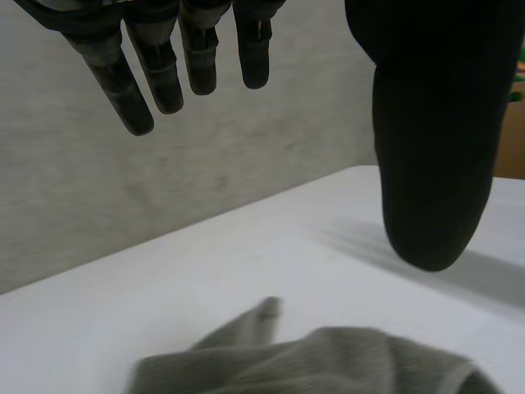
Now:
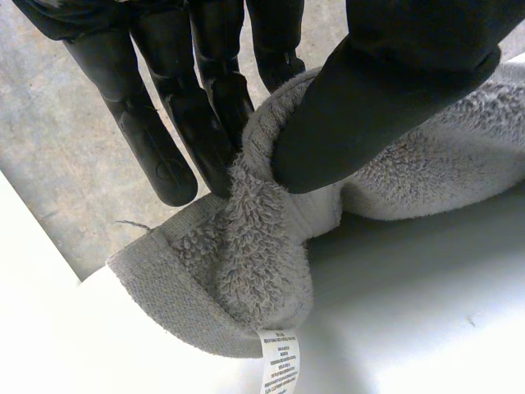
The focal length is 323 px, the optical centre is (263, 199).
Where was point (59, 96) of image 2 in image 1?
out of view
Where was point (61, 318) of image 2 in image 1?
out of view
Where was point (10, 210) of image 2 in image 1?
out of view
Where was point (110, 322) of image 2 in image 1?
out of view
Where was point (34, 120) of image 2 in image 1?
out of view
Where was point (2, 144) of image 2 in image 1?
out of view
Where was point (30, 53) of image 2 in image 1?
out of view
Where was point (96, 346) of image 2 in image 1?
out of view
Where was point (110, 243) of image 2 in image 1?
out of view
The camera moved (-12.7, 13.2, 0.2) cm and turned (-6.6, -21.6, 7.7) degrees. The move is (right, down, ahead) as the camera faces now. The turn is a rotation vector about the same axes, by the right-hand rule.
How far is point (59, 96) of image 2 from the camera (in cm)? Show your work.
Match in image 1: out of view, so can't triangulate
Estimated depth ≈ 56.4 cm
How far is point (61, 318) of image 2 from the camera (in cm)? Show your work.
Match in image 1: out of view, so can't triangulate
Estimated depth ≈ 50.1 cm
